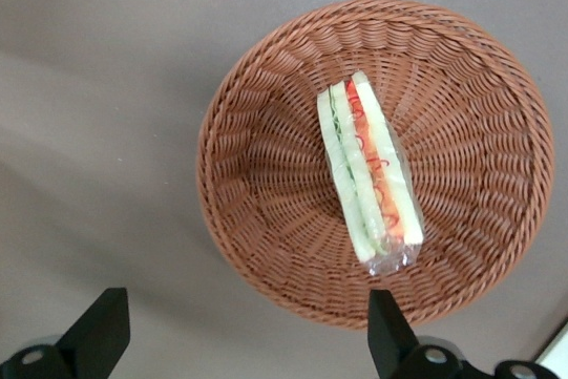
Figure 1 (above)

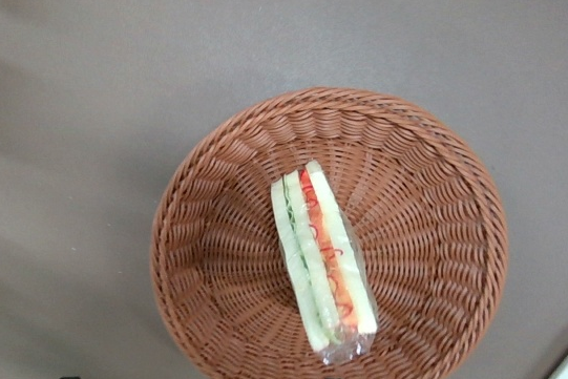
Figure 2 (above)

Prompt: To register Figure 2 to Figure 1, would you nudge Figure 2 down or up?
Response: up

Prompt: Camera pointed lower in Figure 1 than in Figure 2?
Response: yes

